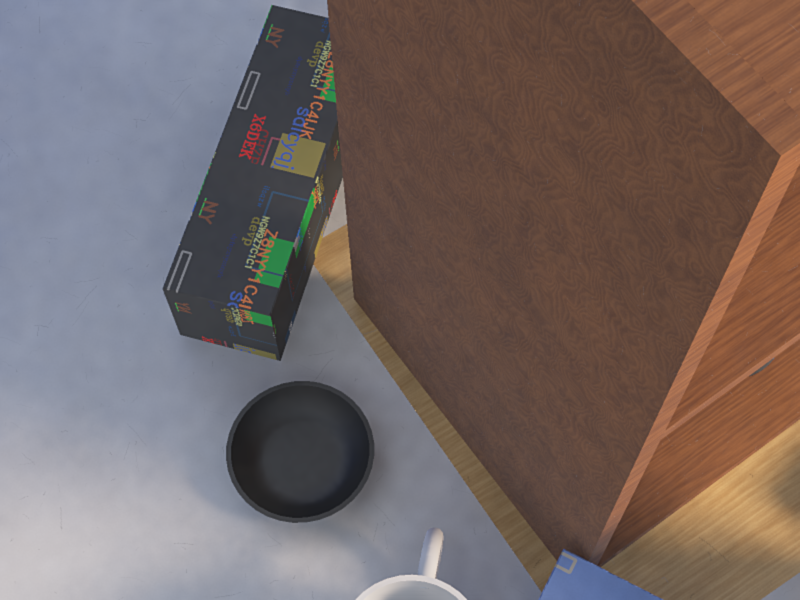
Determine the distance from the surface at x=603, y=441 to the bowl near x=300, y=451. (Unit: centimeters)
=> ~27.8 cm
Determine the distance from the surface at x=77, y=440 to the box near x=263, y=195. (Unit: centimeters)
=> ~19.2 cm
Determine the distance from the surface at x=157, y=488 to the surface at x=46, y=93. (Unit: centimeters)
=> ~30.2 cm
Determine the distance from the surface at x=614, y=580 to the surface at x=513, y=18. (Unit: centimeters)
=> ~39.4 cm
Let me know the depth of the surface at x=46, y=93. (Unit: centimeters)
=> ~98.1 cm
